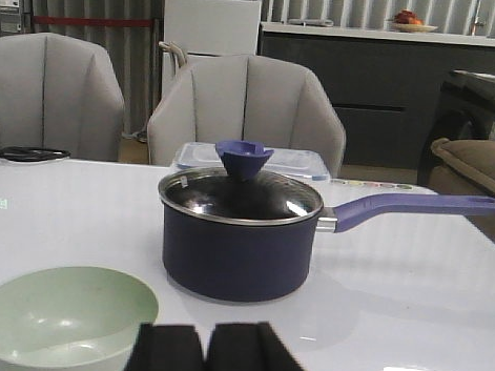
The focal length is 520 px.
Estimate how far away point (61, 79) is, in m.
1.52
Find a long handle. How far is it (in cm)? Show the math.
Pixel: (351, 213)
Endpoints: (336, 216), (491, 197)
Span in the image = sqrt((491 - 336)^2 + (216 - 197)^2) = 156 px
True span: about 15.6 cm
Distance from the camera = focal length * true span / span in the image = 520 * 15.6 / 156 = 52.0 cm
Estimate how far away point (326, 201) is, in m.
0.80
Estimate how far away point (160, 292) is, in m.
0.52
